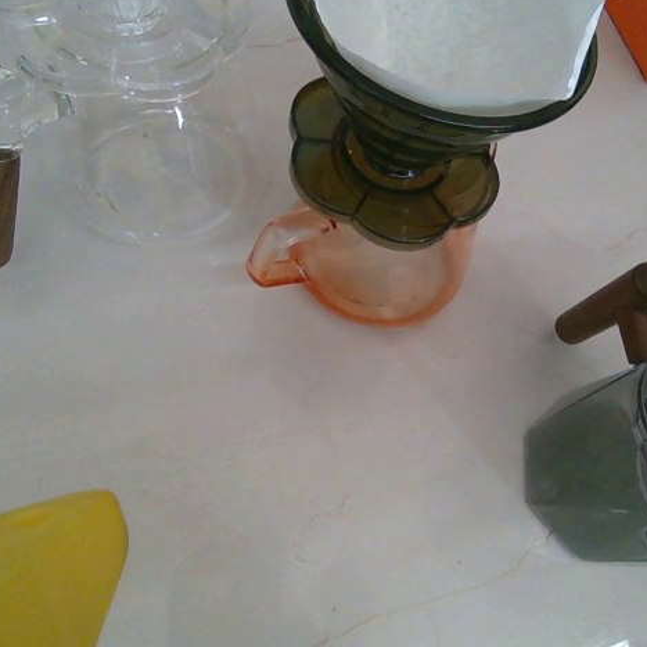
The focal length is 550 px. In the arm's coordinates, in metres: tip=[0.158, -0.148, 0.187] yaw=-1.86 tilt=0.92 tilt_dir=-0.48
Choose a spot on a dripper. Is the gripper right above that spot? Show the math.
Dripper: pixel (392, 189)
Where the gripper would land: (303, 552)
Offset right in the picture: about 0.020 m
Offset up in the picture: about 0.137 m
Picture right, in the arm's axes = (cos(yaw), sin(yaw)) = (cos(-1.86), sin(-1.86)) = (-0.285, -0.958)
Picture up, in the arm's axes = (-sin(yaw), cos(yaw)) = (0.958, -0.285)
Move = offset right * picture right + offset up * picture up = 0.020 * (-0.285, -0.958) + 0.137 * (0.958, -0.285) = (0.126, -0.058) m
New position = tip + move = (0.158, -0.148) + (0.126, -0.058) = (0.284, -0.206) m
Length of the move = sqrt(0.126^2 + (-0.058)^2) = 0.139 m
Lined up (within 0.02 m)? 0.139 >= 0.02, so no
